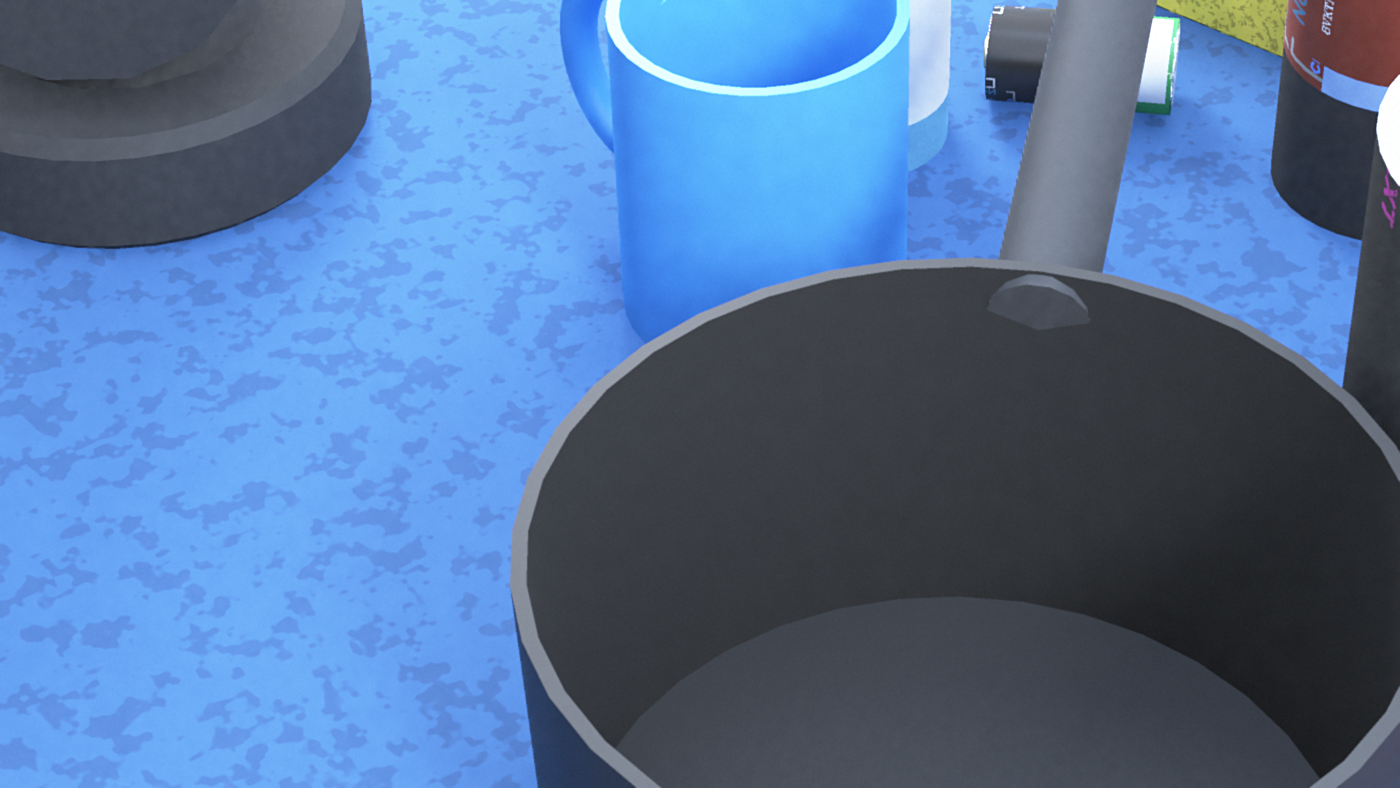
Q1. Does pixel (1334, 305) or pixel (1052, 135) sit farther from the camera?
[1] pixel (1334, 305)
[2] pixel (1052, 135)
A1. 1

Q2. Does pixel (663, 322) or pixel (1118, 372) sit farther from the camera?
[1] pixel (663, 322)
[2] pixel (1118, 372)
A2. 1

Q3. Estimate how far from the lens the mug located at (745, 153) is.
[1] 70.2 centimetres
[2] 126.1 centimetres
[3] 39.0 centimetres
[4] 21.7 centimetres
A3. 1

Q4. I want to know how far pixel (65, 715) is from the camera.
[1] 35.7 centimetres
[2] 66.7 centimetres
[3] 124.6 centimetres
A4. 2

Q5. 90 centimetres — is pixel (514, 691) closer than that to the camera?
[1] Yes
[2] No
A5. 1

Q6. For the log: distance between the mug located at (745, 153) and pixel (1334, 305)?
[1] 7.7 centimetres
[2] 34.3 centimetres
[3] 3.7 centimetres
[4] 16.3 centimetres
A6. 4

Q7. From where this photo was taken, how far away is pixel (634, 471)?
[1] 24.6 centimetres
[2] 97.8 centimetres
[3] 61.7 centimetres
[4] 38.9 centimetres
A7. 3

